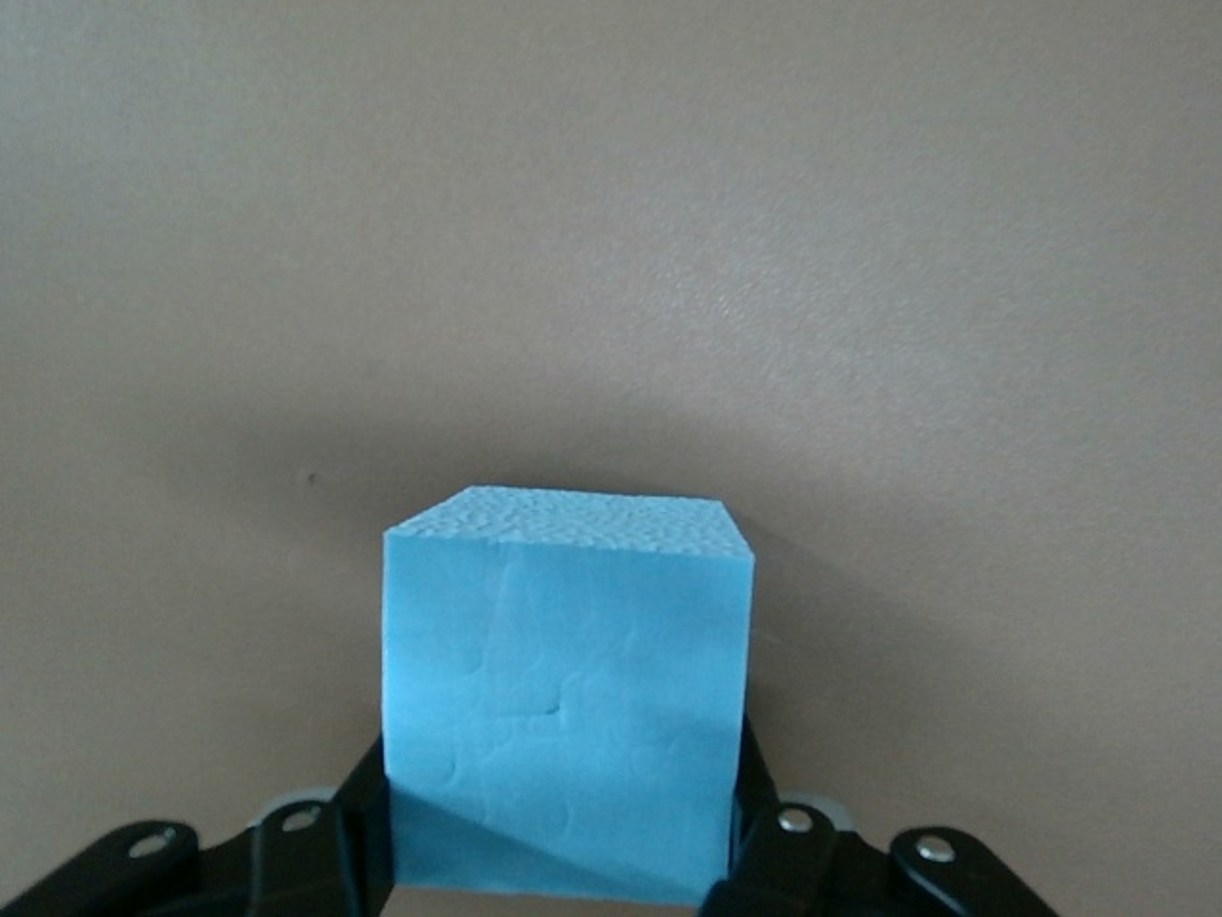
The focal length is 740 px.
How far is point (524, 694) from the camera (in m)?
0.124
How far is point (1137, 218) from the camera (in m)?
0.156
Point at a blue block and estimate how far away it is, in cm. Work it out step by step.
Pixel: (566, 629)
Edge pixels: (385, 683), (741, 705)
Size in pixels = sqrt((741 - 385)**2 + (705 - 683)**2) = 357 px
Actual size ~ 6.0 cm
Distance from the camera = focal length * actual size / size in pixels = 740 * 6.0 / 357 = 12.4 cm
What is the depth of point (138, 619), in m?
0.187
